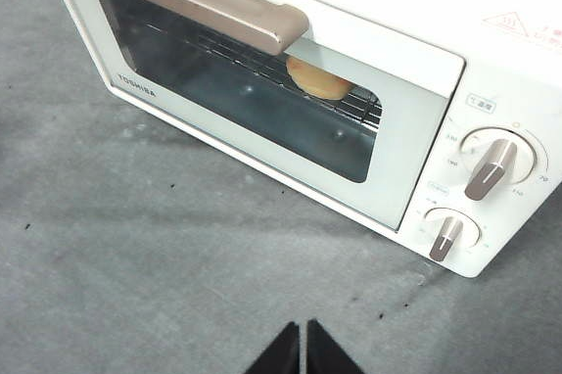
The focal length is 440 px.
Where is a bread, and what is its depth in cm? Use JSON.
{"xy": [328, 83], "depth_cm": 28.7}
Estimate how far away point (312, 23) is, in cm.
22.6
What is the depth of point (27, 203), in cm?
38.8
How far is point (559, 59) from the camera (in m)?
0.186
